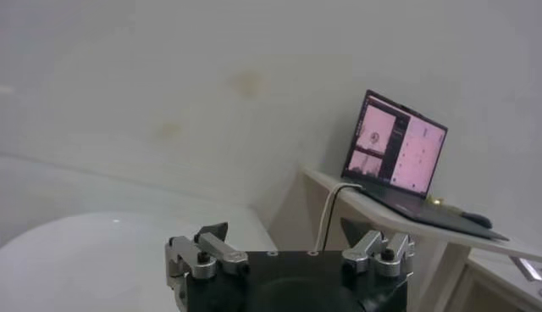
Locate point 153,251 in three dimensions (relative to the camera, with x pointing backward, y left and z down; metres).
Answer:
(-0.430, 0.185, 0.141)

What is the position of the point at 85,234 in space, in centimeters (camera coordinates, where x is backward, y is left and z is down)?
(-40.4, 27.4, 10.9)

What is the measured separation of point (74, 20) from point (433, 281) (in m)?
1.34

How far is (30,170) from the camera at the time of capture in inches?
21.95

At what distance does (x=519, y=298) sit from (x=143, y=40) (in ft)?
4.57

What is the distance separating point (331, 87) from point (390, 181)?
33.5 cm

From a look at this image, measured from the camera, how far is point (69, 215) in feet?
1.49

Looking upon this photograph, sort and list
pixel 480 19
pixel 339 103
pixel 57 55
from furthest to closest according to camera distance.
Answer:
1. pixel 480 19
2. pixel 339 103
3. pixel 57 55

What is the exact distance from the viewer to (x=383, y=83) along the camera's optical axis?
867mm

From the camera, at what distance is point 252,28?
0.71 meters

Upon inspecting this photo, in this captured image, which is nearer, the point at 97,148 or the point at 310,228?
the point at 97,148

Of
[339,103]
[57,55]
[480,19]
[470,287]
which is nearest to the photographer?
[57,55]

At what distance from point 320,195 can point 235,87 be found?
16.11 inches

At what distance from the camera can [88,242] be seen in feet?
1.29

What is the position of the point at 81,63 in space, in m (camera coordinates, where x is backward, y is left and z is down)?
(-0.604, 0.418, -0.208)

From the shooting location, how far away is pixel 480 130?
1034mm

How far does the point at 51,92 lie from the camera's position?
59.7cm

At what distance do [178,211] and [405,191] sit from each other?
678 millimetres

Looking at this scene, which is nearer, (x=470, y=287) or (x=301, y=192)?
(x=301, y=192)

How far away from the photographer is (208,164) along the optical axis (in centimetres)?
74.2

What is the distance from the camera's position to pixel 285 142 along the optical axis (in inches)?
31.61

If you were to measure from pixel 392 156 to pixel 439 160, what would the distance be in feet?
0.96

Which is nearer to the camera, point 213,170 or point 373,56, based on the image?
point 213,170
